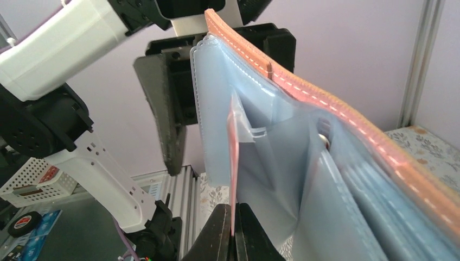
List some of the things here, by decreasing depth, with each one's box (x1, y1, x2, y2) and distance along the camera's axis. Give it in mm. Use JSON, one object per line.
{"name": "white plastic basket", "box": [0, 158, 77, 207], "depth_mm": 847}
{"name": "blue printed package", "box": [30, 210, 61, 239], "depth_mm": 698}

